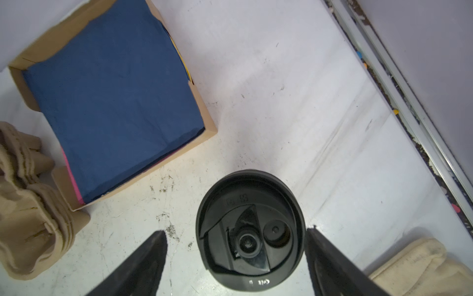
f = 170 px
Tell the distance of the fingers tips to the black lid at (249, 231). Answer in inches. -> My estimate: 1.0 in.
